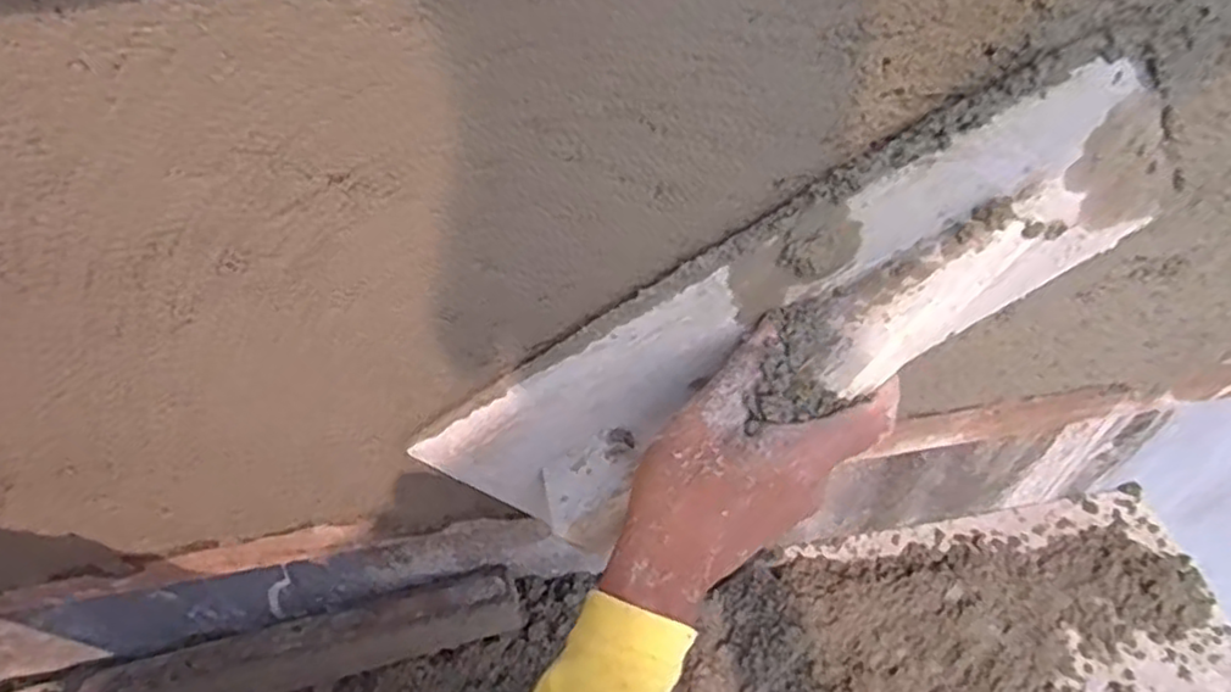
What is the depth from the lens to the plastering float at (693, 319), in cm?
40.6
